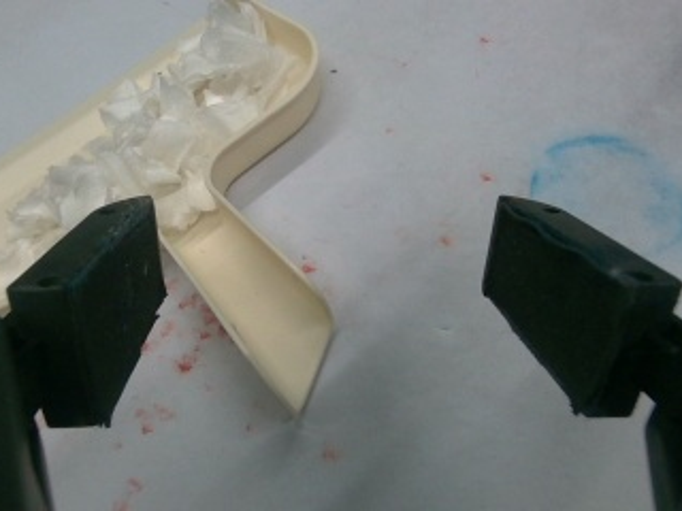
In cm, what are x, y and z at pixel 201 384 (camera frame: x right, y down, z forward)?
(-4.4, 4.0, 14.0)

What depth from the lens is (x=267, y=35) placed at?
7.94 inches

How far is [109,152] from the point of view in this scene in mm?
160

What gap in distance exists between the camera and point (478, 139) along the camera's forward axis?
0.173 m

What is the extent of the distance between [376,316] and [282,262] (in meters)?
0.037

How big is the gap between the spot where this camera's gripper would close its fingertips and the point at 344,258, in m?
0.049

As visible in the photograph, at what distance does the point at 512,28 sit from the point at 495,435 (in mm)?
164

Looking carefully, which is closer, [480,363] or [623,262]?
[623,262]

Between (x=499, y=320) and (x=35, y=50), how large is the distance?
0.282 metres

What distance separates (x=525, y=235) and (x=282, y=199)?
98 mm

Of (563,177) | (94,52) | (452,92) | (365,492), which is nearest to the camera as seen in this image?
(365,492)

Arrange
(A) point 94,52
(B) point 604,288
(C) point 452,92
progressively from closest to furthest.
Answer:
1. (B) point 604,288
2. (C) point 452,92
3. (A) point 94,52

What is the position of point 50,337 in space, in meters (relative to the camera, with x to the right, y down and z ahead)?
(-0.045, 0.013, 0.068)

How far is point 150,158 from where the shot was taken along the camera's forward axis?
0.162 meters

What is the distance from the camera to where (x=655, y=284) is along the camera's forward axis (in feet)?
0.241

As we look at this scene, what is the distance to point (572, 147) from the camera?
166mm

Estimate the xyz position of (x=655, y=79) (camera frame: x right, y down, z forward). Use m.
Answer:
(0.112, -0.063, 0.175)

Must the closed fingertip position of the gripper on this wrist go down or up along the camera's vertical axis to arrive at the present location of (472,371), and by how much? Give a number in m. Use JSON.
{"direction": "down", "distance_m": 0.037}

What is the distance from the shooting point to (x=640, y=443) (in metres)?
0.120

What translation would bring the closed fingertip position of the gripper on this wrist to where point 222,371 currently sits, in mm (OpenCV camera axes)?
(-32, 41, 34)

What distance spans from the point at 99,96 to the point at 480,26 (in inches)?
7.07

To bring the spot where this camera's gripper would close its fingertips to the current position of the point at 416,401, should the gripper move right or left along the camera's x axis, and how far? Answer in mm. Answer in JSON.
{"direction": "right", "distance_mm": 26}

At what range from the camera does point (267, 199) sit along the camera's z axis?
0.173m

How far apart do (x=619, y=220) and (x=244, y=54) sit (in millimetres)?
145

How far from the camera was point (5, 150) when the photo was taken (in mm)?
209

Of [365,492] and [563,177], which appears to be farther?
[563,177]
